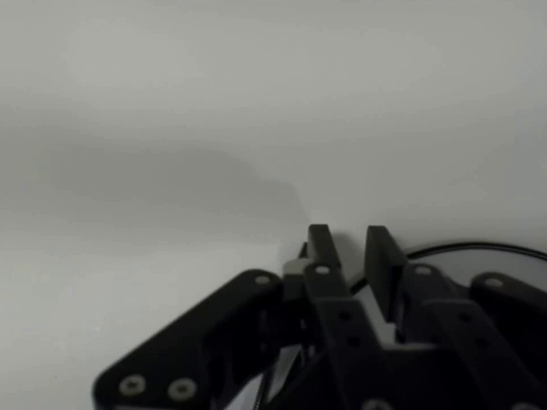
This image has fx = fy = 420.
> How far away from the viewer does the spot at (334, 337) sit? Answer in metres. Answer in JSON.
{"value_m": 0.090}
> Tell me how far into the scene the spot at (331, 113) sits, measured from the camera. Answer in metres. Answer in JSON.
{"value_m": 0.217}
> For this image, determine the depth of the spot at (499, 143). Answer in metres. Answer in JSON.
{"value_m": 0.232}
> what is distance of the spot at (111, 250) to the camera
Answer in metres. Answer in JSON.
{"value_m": 0.179}
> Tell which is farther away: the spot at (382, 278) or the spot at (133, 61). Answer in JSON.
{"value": "spot at (133, 61)"}
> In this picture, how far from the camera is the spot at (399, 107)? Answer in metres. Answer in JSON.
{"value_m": 0.226}
